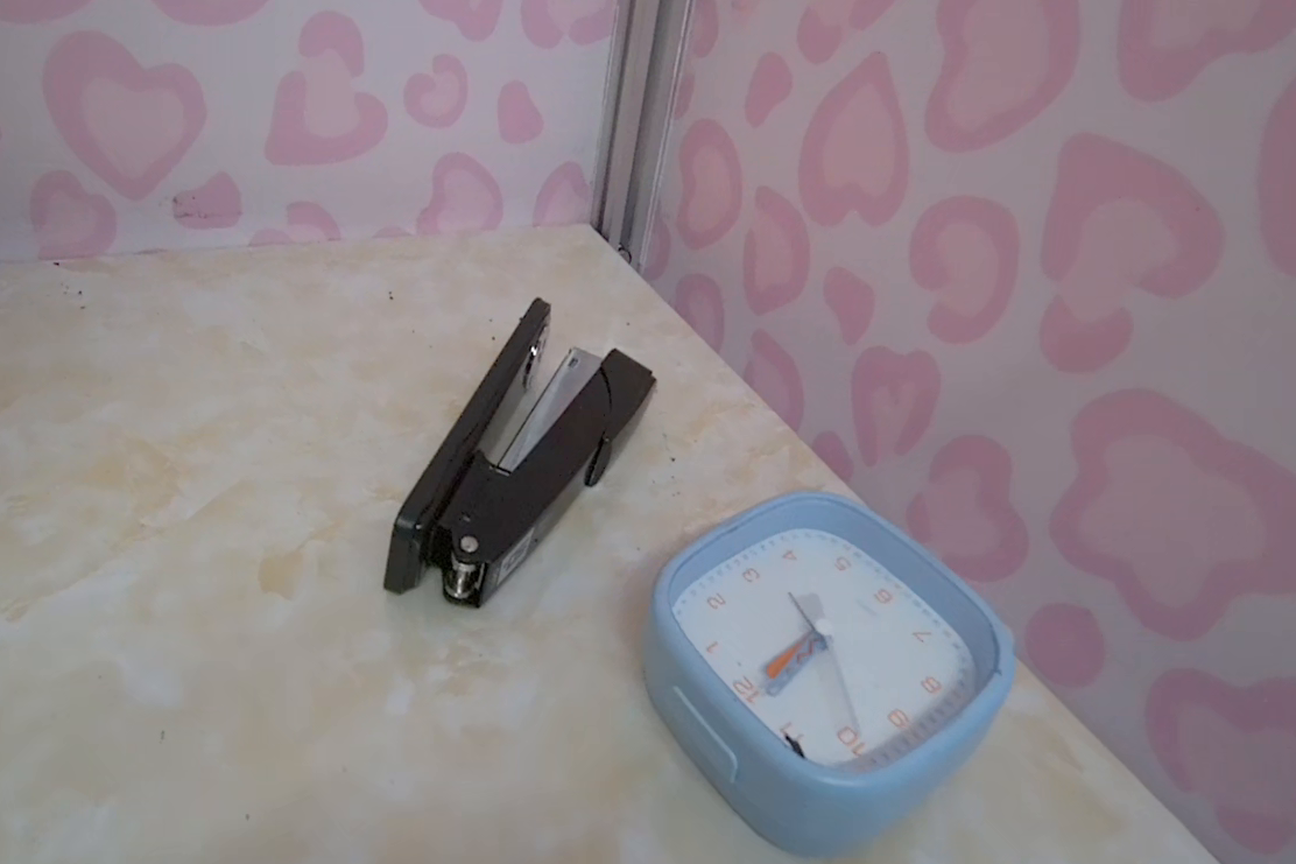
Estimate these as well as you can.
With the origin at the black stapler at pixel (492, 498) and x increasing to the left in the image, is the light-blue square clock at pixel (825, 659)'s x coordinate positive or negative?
negative
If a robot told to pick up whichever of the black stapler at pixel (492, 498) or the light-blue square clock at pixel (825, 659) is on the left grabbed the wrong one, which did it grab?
the light-blue square clock
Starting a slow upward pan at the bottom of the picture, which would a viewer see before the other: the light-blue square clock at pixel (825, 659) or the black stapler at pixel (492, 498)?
the light-blue square clock
